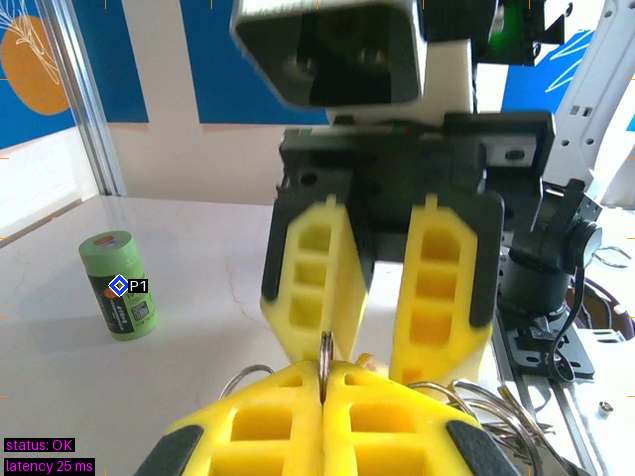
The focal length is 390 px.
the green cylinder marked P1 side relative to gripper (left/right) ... Left.
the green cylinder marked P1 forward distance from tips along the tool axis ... 250 millimeters.
